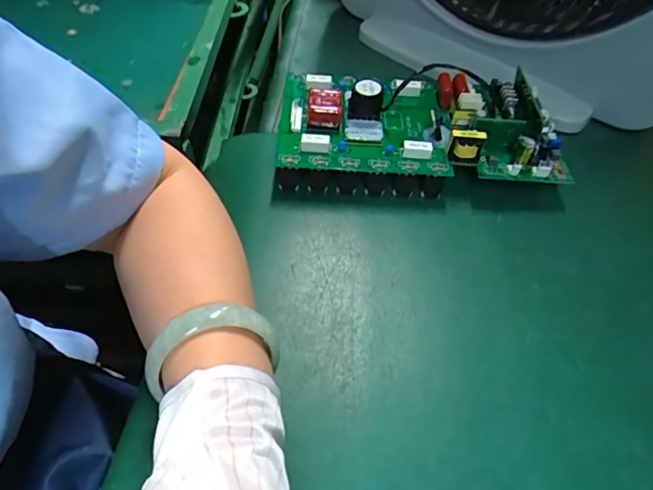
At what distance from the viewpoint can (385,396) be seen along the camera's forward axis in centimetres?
28.1

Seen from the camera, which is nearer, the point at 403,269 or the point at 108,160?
the point at 108,160

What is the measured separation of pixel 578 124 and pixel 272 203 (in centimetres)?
29.9

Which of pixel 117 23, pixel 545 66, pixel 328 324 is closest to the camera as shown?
pixel 328 324

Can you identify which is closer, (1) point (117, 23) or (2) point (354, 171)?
(2) point (354, 171)

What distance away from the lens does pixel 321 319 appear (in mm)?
308

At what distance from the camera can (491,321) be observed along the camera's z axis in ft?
1.026

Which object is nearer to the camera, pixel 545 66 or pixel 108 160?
pixel 108 160

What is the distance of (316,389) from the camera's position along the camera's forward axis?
0.924 feet

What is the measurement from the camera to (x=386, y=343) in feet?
0.983

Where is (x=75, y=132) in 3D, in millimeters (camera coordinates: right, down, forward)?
(-127, -57, 233)

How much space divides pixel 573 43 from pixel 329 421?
1.246 ft

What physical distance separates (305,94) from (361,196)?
0.341ft

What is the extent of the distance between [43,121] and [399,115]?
265 millimetres

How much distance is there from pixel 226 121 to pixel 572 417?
50.8 centimetres

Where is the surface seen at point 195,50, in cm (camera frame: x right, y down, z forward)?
(-13.7, -20.4, 48.1)

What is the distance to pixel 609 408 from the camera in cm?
28.0

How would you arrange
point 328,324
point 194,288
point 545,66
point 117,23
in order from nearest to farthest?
point 194,288 < point 328,324 < point 545,66 < point 117,23

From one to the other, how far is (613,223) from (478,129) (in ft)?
0.440

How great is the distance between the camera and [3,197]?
0.214 m

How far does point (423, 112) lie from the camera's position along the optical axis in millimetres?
396

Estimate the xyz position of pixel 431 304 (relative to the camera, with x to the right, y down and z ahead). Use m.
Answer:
(0.073, 0.041, 0.319)

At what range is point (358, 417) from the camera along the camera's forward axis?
274 millimetres
